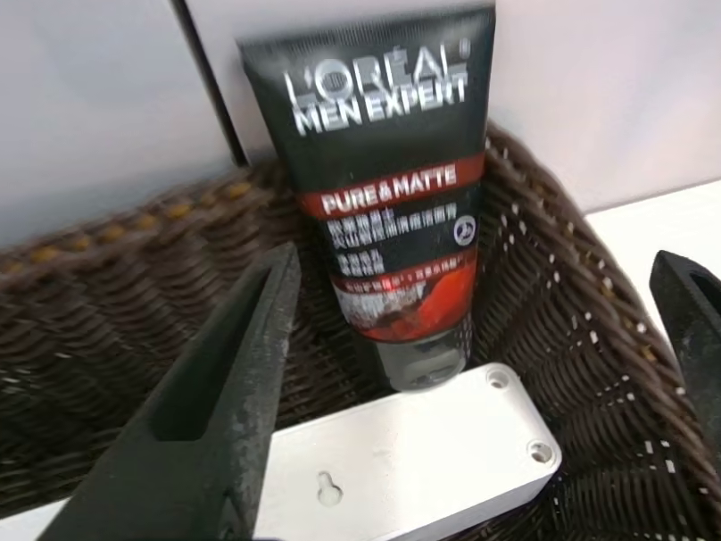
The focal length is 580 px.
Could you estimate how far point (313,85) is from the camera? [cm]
About 15.9 cm.
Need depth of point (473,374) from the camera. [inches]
Its depth is about 8.7 in.
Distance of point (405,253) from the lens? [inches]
Estimated at 7.4 in.
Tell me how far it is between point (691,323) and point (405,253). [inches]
About 4.0 in, straight-line.
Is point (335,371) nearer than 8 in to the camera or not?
Nope
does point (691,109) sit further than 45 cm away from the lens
Nope
